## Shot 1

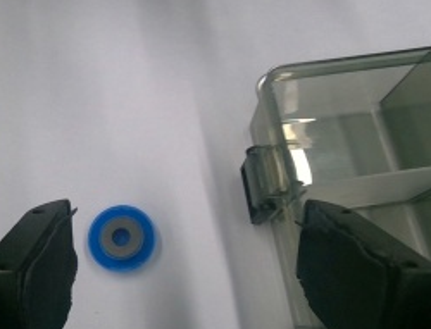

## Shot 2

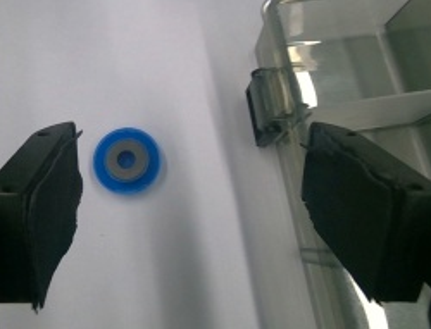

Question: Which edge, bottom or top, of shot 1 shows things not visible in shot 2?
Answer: top

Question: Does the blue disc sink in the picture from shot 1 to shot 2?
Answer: no

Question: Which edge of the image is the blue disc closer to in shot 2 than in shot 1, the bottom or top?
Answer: top

